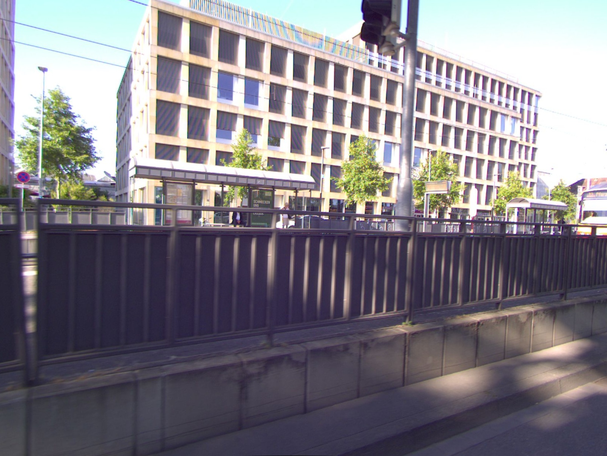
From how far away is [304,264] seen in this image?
283cm

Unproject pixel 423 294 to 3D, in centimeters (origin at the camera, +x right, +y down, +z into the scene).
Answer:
(112, 60, 352)

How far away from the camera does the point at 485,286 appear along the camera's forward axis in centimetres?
406

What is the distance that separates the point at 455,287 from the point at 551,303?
1.67 meters

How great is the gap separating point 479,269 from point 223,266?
2864 mm

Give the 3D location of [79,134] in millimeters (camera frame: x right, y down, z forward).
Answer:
(-14775, -5902, 24326)

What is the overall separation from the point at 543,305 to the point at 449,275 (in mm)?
1628

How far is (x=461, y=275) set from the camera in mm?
3822

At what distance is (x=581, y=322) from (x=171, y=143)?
3408 centimetres

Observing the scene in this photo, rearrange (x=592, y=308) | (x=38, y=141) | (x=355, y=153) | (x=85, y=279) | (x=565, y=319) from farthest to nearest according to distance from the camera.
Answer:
(x=355, y=153) → (x=38, y=141) → (x=592, y=308) → (x=565, y=319) → (x=85, y=279)

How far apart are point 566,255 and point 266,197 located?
50.2 ft

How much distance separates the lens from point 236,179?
1645cm

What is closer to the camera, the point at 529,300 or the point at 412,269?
the point at 412,269

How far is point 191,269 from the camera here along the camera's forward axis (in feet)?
7.73

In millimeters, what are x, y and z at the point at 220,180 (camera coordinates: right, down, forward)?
(-3961, -2175, 17718)

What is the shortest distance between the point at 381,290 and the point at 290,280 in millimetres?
964

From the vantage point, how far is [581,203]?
19316mm

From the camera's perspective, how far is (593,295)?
5.20 metres

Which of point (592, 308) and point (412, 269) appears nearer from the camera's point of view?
point (412, 269)

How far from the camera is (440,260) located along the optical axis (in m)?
3.67

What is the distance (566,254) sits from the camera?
5041 millimetres

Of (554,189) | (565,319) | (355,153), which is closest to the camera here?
(565,319)
